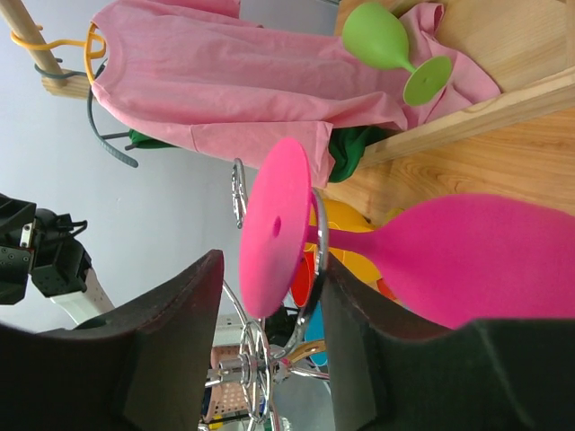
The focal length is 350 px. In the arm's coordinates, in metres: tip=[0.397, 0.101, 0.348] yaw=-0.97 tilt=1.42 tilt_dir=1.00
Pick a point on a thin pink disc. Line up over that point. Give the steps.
Thin pink disc: at (274, 231)
Where the gripper would land: (278, 259)
Offset right in the picture ≈ -0.009 m
Offset up in the picture ≈ 0.015 m
Picture right, in the arm's axes = (cos(yaw), sin(yaw)) = (cos(-0.97), sin(-0.97)) = (0.565, -0.825)
Picture up, in the arm's axes = (-sin(yaw), cos(yaw)) = (0.825, 0.565)
Move = offset right × picture right + offset up × picture up = -0.009 × (0.565, -0.825) + 0.015 × (0.825, 0.565) = (0.007, 0.016) m
Goal = tip + move = (0.397, 0.101) + (0.007, 0.016) = (0.404, 0.117) m
Length of the move = √(0.007² + 0.016²) = 0.017 m
Lined up already (within 0.02 m)? 0.017 < 0.02, so yes
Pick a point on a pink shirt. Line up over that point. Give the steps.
Pink shirt: at (214, 84)
Where the gripper would land: (278, 259)
Offset right in the picture ≈ -0.273 m
Offset up in the picture ≈ 0.277 m
Picture right, in the arm's axes = (cos(yaw), sin(yaw)) = (cos(-0.97), sin(-0.97)) = (0.565, -0.825)
Picture up, in the arm's axes = (-sin(yaw), cos(yaw)) = (0.825, 0.565)
Move = offset right × picture right + offset up × picture up = -0.273 × (0.565, -0.825) + 0.277 × (0.825, 0.565) = (0.074, 0.382) m
Goal = tip + move = (0.397, 0.101) + (0.074, 0.382) = (0.471, 0.483) m
Length of the move = √(0.074² + 0.382²) = 0.389 m
Lined up already (within 0.02 m)? 0.389 ≥ 0.02, so no
